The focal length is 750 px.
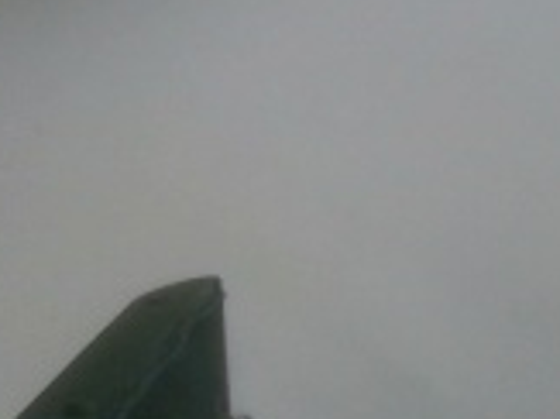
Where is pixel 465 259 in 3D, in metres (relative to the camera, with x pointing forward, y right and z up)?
(0.175, 0.045, -0.012)

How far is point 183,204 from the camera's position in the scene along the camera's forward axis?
0.685 feet

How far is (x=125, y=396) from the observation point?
2.82 inches

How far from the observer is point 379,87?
23.1cm

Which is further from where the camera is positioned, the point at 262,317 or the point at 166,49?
the point at 166,49

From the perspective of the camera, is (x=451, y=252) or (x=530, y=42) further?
(x=530, y=42)

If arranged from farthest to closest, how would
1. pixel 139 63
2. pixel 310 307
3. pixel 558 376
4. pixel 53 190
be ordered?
pixel 139 63 > pixel 53 190 > pixel 310 307 > pixel 558 376

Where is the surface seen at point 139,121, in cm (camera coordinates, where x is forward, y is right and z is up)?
(23.9, -4.1, 2.6)

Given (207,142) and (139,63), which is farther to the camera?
(139,63)

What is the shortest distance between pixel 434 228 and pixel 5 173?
127 mm

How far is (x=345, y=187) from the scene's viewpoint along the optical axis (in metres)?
0.202

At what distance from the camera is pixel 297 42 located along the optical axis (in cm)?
25.6

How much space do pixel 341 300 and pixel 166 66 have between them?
11.9cm

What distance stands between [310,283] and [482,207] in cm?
4.8

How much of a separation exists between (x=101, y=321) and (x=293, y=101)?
90 mm

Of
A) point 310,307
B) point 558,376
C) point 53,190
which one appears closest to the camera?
point 558,376

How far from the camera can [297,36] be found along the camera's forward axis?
0.260 meters

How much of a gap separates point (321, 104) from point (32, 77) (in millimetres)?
102

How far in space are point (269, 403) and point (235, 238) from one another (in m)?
0.051

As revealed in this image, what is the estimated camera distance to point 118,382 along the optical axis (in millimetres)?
74

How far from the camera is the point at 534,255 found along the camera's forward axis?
6.79 inches

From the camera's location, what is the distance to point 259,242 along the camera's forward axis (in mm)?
193

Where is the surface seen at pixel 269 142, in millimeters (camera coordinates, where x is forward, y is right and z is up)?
(221, -2, 19)
